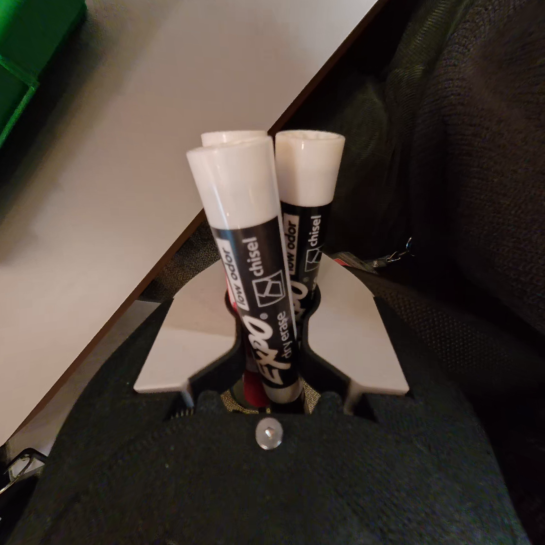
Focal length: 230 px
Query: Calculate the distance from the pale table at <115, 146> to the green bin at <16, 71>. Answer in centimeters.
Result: about 5.0cm
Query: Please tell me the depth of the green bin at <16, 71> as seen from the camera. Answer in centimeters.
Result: about 11.5cm
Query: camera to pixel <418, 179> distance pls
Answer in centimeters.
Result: about 22.0cm
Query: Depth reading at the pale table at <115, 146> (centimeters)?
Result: about 16.1cm
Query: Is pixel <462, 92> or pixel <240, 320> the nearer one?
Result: pixel <240, 320>
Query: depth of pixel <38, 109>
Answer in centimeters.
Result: about 15.2cm
